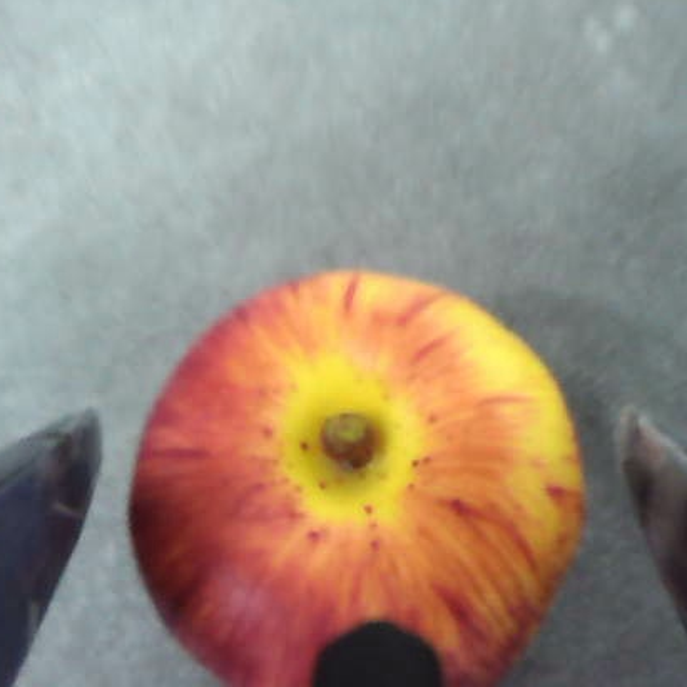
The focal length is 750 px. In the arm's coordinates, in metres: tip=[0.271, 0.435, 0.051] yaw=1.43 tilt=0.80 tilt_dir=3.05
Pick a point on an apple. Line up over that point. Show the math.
Apple: at (353, 463)
Where the gripper would land: (365, 428)
Error right in the picture ≈ 0.000 m
Error up in the picture ≈ -0.011 m
Picture right, in the arm's axes = (cos(yaw), sin(yaw)) = (cos(1.43), sin(1.43)) = (0.140, 0.990)
Picture up, in the arm's axes = (-sin(yaw), cos(yaw)) = (-0.990, 0.140)
Move = error right × picture right + error up × picture up = 0.000 × (0.140, 0.990) + (-0.011) × (-0.990, 0.140) = (0.011, -0.002) m
New position = tip + move = (0.271, 0.435) + (0.011, -0.002) = (0.282, 0.433) m
Length of the move = √(0.011² + (-0.002)²) = 0.011 m
Already lined up (within 0.02 m)? 0.011 < 0.02, so yes
